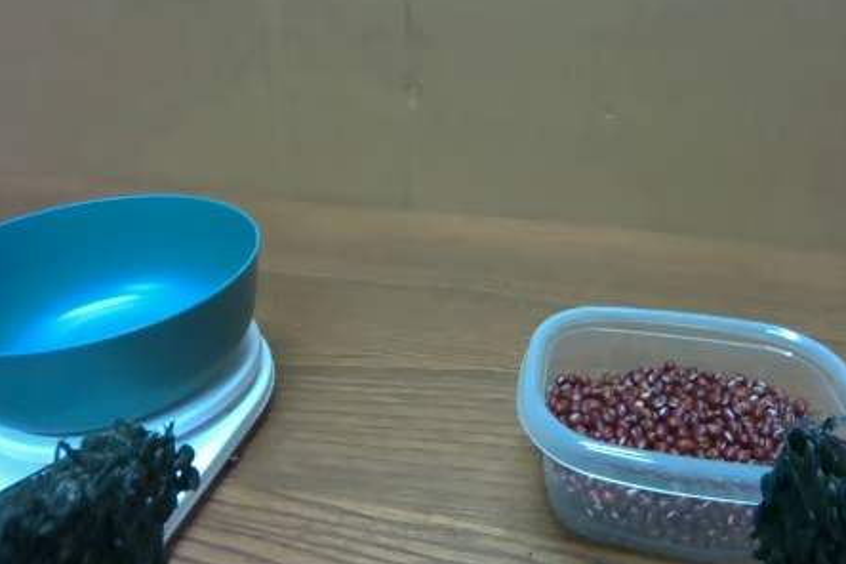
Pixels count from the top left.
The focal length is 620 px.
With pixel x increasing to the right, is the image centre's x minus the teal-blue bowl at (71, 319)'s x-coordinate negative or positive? Positive.
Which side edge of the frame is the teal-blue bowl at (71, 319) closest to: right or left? Left.
